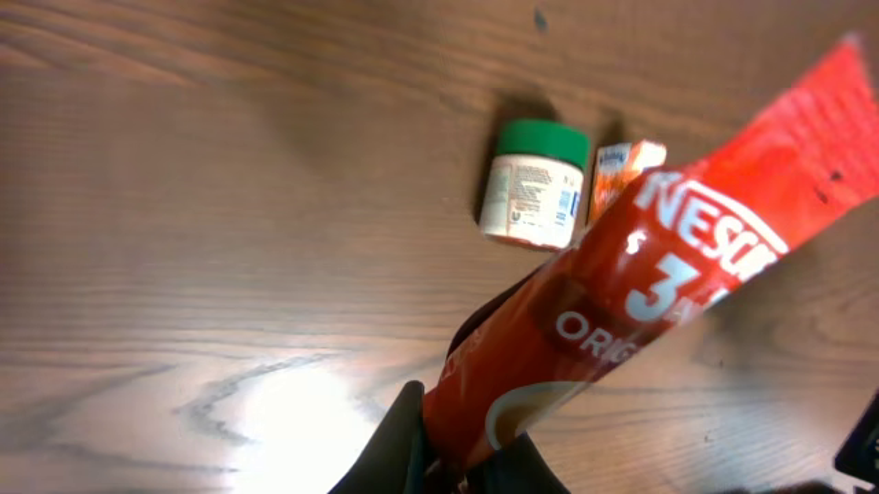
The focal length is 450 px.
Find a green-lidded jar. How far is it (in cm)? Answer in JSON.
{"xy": [539, 163], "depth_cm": 29.7}
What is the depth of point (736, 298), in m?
0.454
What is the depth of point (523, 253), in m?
0.368
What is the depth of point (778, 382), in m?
0.484
